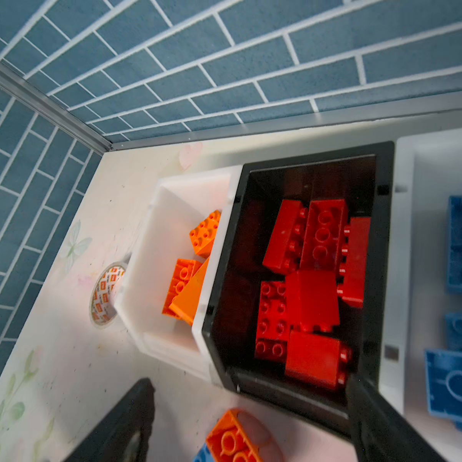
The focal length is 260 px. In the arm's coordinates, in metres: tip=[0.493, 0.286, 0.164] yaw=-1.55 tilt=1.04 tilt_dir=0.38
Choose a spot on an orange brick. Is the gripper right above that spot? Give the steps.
Orange brick: at (202, 235)
Going straight down, the gripper lands at: (328, 387)
Error right in the picture ≈ -0.131 m
Error up in the picture ≈ 0.150 m
Picture right, in the arm's axes = (cos(yaw), sin(yaw)) = (cos(-1.55), sin(-1.55)) = (0.021, -1.000)
Picture up, in the arm's axes = (-sin(yaw), cos(yaw)) = (1.000, 0.021)
Move = error right × picture right + error up × picture up = -0.131 × (0.021, -1.000) + 0.150 × (1.000, 0.021) = (0.147, 0.134) m
Target = tip + move = (0.493, 0.286) + (0.147, 0.134) = (0.640, 0.420) m
Length of the move = √(0.147² + 0.134²) = 0.199 m
Lined up (within 0.02 m)? 0.199 ≥ 0.02, so no
